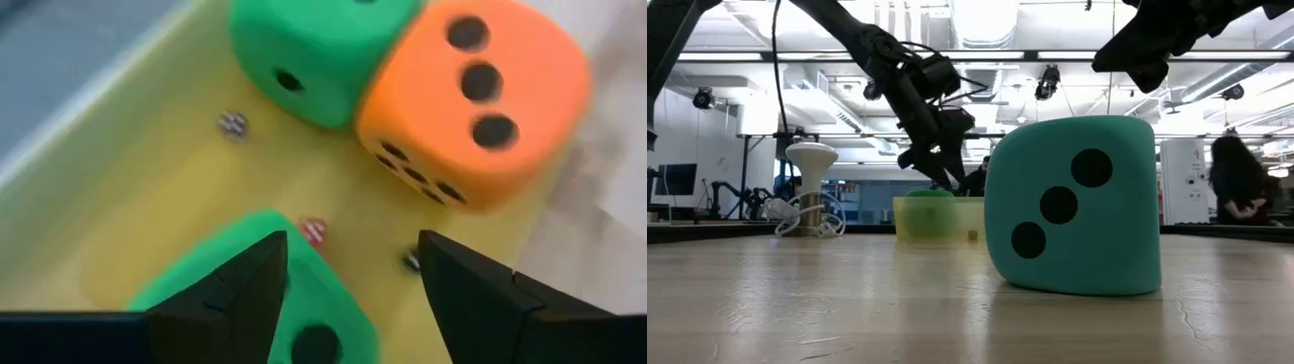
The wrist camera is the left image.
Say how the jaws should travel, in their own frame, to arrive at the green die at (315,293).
Left: 1.4cm; down: 2.1cm; back: 0.0cm

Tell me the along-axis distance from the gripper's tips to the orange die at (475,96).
~4.4cm

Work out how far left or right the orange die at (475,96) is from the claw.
Right: 5.2cm

